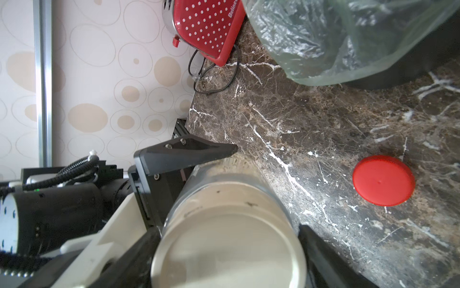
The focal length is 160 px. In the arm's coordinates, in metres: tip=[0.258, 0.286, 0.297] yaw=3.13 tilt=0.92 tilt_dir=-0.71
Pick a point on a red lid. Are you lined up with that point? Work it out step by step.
Red lid: pixel (384, 180)
Spot straight below the gripper: (230, 234)
Offset right in the image ≈ 0.057 m
Offset up in the image ≈ 0.011 m
Image right, in the arm's axes = (cos(yaw), sin(yaw)) = (cos(3.13), sin(3.13)) = (-1.000, 0.012)
Image up, in the arm's axes = (-sin(yaw), cos(yaw)) = (-0.012, -1.000)
Move = offset right × image right + offset up × image up = 0.057 × (-1.000, 0.012) + 0.011 × (-0.012, -1.000) = (-0.057, -0.010) m
New position = tip + move = (0.258, 0.286) + (-0.057, -0.010) = (0.201, 0.276) m
Distance to move = √((-0.057)² + (-0.010)²) = 0.058 m
Lined up (within 0.02 m)? 0.058 ≥ 0.02, so no
